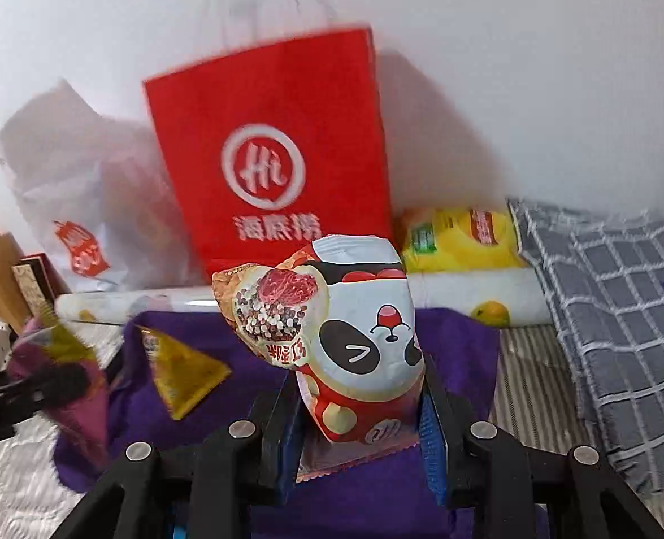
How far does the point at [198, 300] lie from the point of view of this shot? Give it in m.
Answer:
The point at [198, 300] has a depth from the camera of 0.35 m.
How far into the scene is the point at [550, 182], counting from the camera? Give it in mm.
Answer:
In camera coordinates, the point at [550, 182] has a depth of 372 mm.
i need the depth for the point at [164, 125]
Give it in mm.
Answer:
Along the camera's viewing axis, the point at [164, 125] is 304 mm out.
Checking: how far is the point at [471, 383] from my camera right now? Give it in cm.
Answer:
In this image, the depth of the point at [471, 383] is roughly 23 cm.
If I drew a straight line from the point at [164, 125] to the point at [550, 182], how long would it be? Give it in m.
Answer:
From the point at [164, 125] to the point at [550, 182] it is 0.45 m.
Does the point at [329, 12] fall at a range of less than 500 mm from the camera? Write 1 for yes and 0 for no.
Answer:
1
